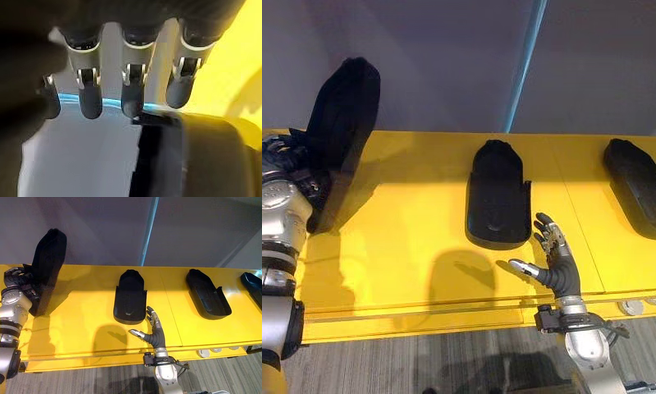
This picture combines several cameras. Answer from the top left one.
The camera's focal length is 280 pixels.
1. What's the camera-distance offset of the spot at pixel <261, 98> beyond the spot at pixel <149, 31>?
Roughly 0.056 m.
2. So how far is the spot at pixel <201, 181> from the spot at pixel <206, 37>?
The distance is about 0.069 m.
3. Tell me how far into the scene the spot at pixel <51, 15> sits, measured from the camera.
It's 0.058 m away.
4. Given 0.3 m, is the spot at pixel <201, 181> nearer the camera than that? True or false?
True
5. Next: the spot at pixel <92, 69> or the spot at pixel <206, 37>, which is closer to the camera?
The spot at pixel <206, 37>, it seems.
